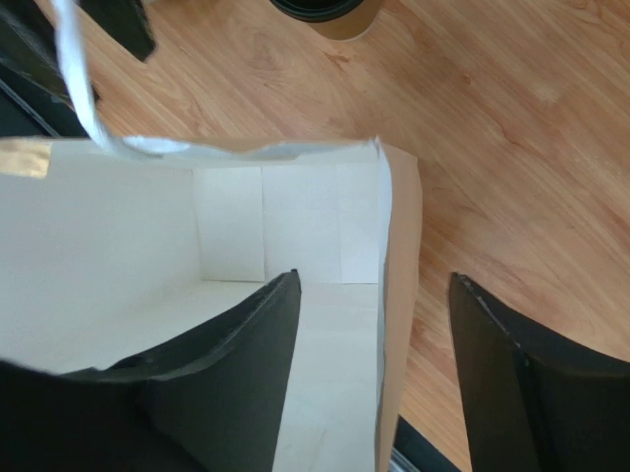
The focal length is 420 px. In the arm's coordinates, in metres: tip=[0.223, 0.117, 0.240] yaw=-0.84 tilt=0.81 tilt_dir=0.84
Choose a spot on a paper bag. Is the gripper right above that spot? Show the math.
Paper bag: pixel (117, 246)
Going straight down, the gripper lands at: (404, 234)
Gap right in the picture: about -0.200 m
Gap up in the picture: about -0.001 m
Picture right, in the arm's axes = (cos(yaw), sin(yaw)) = (cos(-0.84), sin(-0.84)) = (0.667, -0.745)
Picture up, in the arm's axes = (-sin(yaw), cos(yaw)) = (0.745, 0.667)
Move = gap right * picture right + gap up * picture up = -0.200 * (0.667, -0.745) + (-0.001) * (0.745, 0.667) = (-0.134, 0.148) m
New position = tip + move = (0.223, 0.117) + (-0.134, 0.148) = (0.089, 0.265) m
Distance to move = sqrt((-0.134)^2 + 0.148^2) = 0.200 m
Lined up (within 0.02 m)? 0.200 >= 0.02, so no
